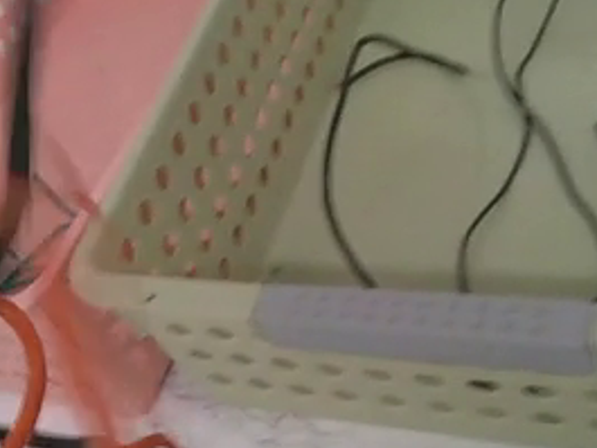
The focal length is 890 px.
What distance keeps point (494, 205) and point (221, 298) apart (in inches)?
5.27

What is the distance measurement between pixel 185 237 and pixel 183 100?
0.149ft

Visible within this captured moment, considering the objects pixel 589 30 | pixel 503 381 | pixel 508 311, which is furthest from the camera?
pixel 589 30

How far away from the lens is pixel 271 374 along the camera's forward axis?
270 millimetres

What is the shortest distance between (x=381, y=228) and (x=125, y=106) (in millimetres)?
176

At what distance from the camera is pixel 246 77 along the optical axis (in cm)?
33.4

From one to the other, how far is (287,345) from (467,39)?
0.697ft

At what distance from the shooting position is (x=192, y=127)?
0.303 meters

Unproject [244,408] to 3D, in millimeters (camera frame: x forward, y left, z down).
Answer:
(306, 19, 65)

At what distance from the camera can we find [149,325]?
10.01 inches

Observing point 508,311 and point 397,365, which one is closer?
point 508,311

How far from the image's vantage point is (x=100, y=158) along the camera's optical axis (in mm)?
428

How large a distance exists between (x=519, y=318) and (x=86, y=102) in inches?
12.88

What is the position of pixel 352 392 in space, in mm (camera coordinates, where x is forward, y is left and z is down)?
(263, -16, 51)

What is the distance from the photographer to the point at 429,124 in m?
0.362

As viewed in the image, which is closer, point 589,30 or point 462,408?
point 462,408

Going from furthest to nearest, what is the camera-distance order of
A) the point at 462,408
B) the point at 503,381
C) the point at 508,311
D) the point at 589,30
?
1. the point at 589,30
2. the point at 462,408
3. the point at 503,381
4. the point at 508,311

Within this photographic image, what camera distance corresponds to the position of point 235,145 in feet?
1.072

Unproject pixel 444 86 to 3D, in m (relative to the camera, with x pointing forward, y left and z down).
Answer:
(0.373, -0.059, -0.055)

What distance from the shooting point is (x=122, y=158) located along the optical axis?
28.0cm

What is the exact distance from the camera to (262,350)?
0.838 ft

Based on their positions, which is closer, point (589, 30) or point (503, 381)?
point (503, 381)

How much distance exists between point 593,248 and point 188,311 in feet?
0.467
